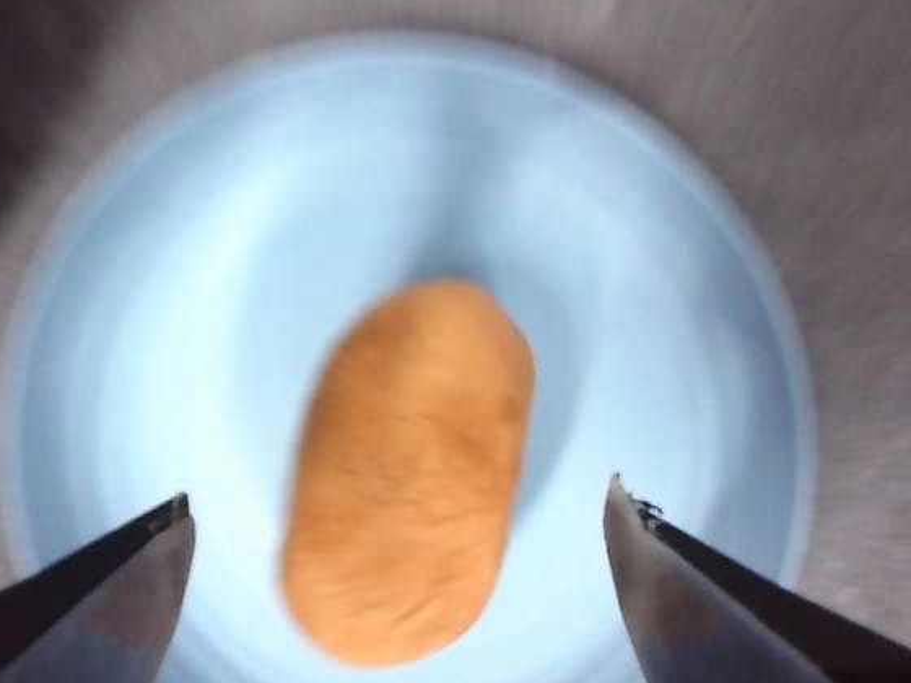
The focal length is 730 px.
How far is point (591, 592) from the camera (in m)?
0.205
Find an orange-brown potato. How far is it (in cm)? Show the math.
Location: (410, 469)
Opposite edges: (368, 667), (445, 279)
Size in pixels = √((445 − 368)² + (667 − 279)²) = 396 px
Physical size ≈ 8.7 cm
Distance from the camera = focal length × physical size ÷ size in pixels = 730 × 8.7 ÷ 396 = 16.0 cm
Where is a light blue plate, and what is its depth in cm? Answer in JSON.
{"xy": [196, 228], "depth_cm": 19.4}
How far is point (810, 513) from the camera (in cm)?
20.2
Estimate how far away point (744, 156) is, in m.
0.195
